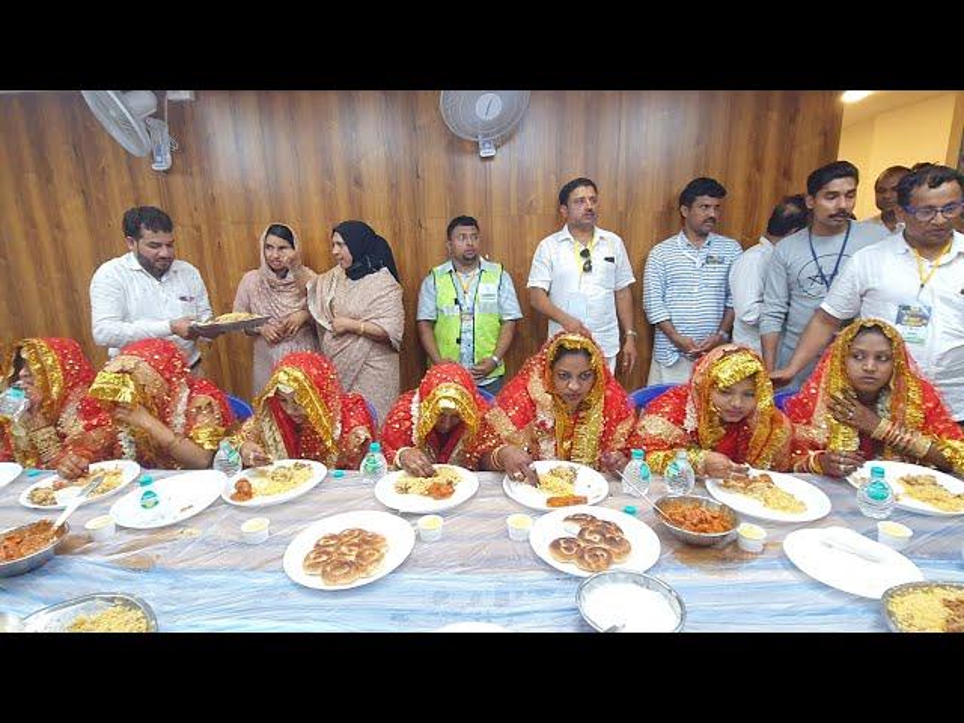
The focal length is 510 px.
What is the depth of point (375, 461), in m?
2.127
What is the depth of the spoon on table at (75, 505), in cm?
189.5
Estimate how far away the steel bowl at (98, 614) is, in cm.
135.1
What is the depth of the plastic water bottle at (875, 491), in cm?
172.5
